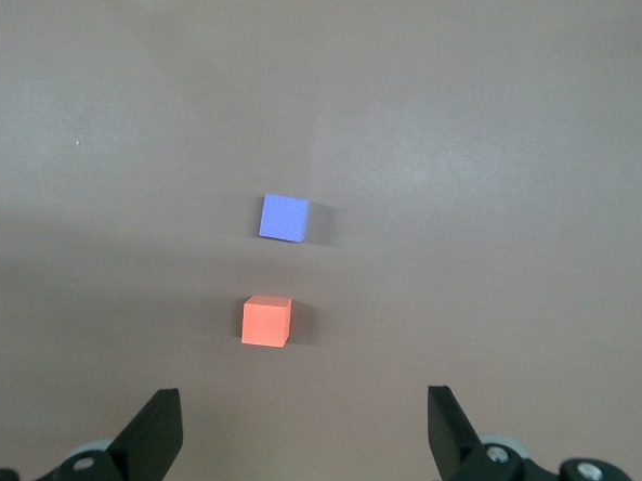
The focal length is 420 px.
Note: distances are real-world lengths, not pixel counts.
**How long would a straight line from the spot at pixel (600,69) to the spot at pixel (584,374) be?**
~47.0 centimeters.

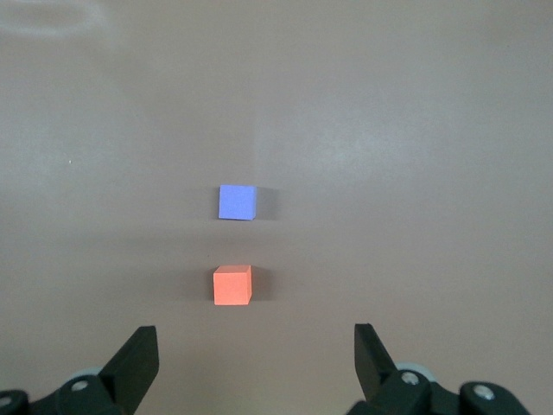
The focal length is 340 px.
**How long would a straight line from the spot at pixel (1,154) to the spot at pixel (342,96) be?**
~70.0 centimeters.

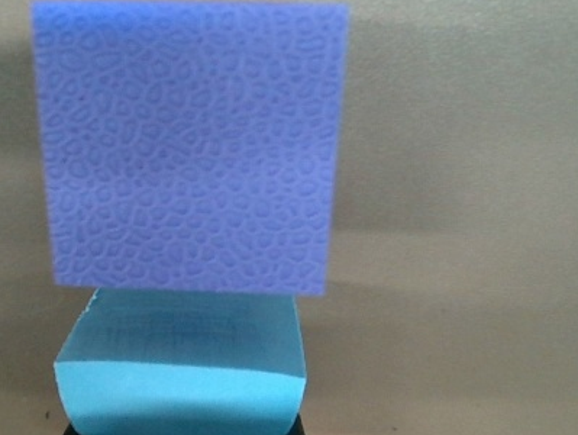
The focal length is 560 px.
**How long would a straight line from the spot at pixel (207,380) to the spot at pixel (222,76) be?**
~7.0 centimeters.

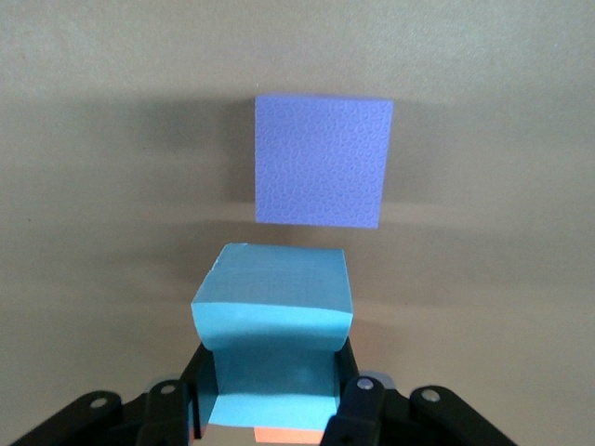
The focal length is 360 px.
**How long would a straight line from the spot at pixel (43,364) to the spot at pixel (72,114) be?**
~21.8 centimeters.

